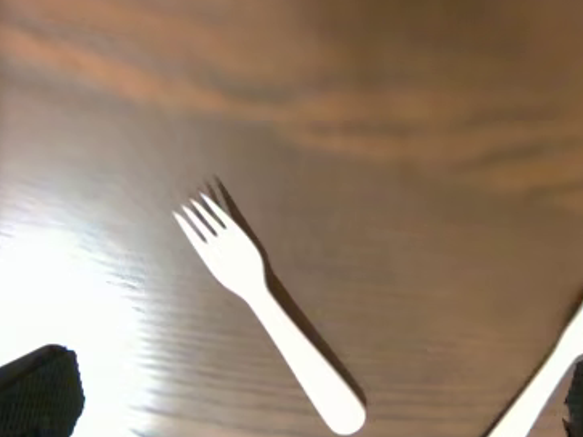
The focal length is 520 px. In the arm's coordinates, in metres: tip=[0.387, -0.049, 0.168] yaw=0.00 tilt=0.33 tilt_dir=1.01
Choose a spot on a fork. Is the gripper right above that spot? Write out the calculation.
Fork: pixel (225, 249)
Where the gripper would land: (258, 218)
Gap right in the picture ≈ -0.017 m
Gap up in the picture ≈ -0.016 m
Picture right, in the arm's axes = (cos(yaw), sin(yaw)) = (cos(0.00), sin(0.00)) = (1.000, 0.000)
Picture up, in the arm's axes = (-sin(yaw), cos(yaw)) = (0.000, 1.000)
Move = gap right × picture right + gap up × picture up = -0.017 × (1.000, 0.000) + (-0.016) × (0.000, 1.000) = (-0.017, -0.016) m
Target = tip + move = (0.387, -0.049) + (-0.017, -0.016) = (0.370, -0.065) m
Length of the move = √((-0.017)² + (-0.016)²) = 0.023 m
Lined up (within 0.02 m)? 0.023 ≥ 0.02, so no
